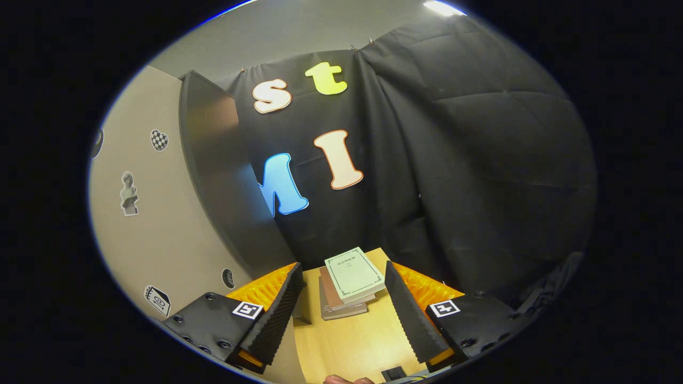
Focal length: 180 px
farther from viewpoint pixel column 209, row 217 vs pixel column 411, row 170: Pixel column 411, row 170
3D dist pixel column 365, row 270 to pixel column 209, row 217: 0.510 meters
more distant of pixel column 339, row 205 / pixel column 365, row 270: Pixel column 339, row 205
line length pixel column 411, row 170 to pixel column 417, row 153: 0.111 meters
